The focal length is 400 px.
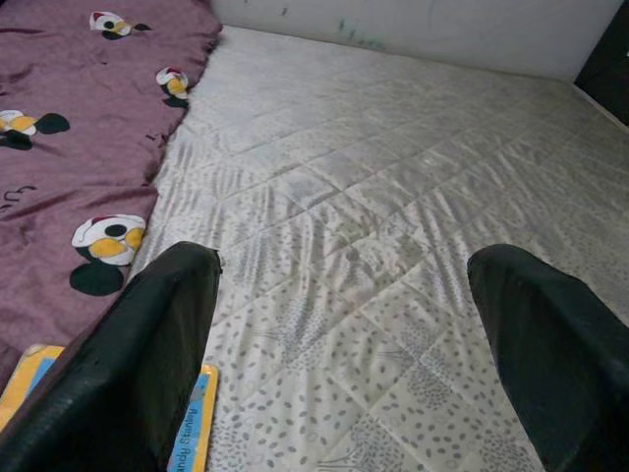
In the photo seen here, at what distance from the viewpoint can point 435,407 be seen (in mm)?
445

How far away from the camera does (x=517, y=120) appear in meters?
1.082

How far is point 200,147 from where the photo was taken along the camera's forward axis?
0.742 metres

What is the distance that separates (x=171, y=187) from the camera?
0.647 m

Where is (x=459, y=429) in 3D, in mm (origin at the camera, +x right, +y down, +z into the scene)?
(157, 213, 431)

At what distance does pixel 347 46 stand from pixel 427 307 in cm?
101.2

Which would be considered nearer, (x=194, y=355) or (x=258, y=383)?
(x=194, y=355)

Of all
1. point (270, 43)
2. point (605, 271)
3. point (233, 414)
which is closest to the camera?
point (233, 414)

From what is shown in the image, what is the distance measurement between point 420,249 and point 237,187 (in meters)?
0.317

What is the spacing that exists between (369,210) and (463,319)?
0.236m

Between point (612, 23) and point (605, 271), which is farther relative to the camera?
point (612, 23)

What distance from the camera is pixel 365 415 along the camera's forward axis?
16.78 inches

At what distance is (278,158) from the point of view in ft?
2.472

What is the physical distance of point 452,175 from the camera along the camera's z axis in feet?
2.678

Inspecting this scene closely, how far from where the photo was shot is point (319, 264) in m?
0.578

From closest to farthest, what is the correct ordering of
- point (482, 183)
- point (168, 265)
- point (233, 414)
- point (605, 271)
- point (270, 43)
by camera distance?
point (168, 265), point (233, 414), point (605, 271), point (482, 183), point (270, 43)

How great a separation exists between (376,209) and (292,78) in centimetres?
52.1

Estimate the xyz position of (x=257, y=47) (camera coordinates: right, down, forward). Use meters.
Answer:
(-0.161, -0.530, 1.143)

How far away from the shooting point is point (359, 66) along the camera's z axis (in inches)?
46.31

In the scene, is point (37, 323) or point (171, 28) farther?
point (171, 28)

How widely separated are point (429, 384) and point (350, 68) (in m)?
0.947

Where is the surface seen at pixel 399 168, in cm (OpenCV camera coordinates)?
(17.1, -12.8, 80.1)

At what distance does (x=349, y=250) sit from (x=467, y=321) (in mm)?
192
